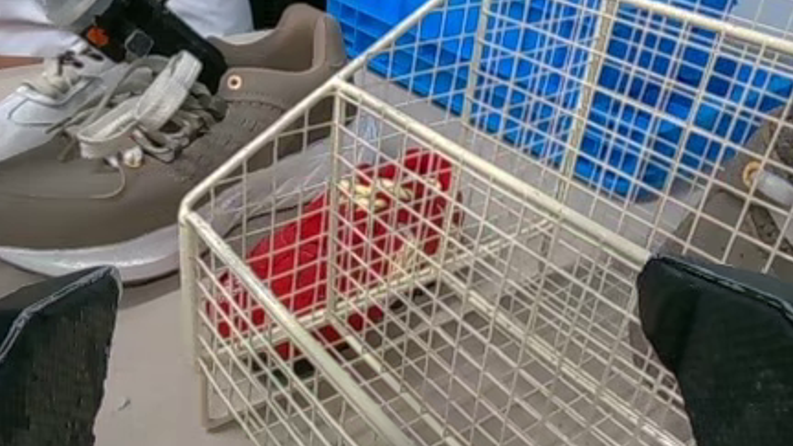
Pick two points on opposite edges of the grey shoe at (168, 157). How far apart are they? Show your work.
Real span ≈ 21.5 cm
Endpoints: (9, 262), (343, 42)
Span in the image = sqrt((343 - 9)^2 + (262 - 42)^2) = 400 px
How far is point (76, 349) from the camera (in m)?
0.085
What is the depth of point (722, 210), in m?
0.234
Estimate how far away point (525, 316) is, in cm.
37.1
